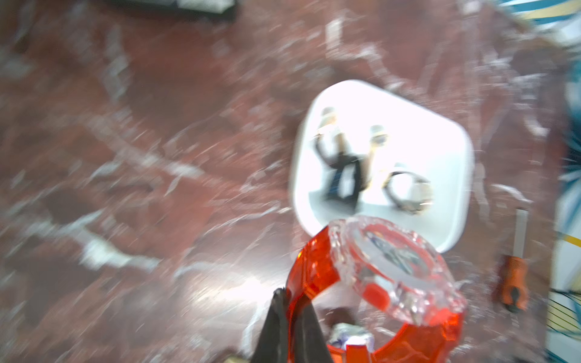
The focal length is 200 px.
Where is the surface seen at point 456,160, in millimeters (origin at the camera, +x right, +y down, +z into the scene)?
(238, -28, 290)

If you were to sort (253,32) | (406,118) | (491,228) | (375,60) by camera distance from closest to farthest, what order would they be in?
(253,32) < (406,118) < (375,60) < (491,228)

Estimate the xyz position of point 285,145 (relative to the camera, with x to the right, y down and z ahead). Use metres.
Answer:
(-0.006, -0.043, 0.268)

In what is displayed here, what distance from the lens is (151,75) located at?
21.8 centimetres

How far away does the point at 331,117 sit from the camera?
0.249 metres

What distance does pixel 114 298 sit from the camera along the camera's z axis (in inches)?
8.39

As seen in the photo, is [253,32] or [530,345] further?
[530,345]

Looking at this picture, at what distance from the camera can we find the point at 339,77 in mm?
290

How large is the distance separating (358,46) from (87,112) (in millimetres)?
340

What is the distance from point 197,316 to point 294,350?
22.9cm

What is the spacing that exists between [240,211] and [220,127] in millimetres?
98

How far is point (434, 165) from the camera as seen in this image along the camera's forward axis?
0.315m

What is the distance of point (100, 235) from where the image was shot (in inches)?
8.19

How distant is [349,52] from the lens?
0.294 m

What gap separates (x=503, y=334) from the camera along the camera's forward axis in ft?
1.409

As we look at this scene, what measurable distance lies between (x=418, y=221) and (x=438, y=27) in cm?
31.3

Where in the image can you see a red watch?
[393,269]

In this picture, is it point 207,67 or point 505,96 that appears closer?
point 207,67
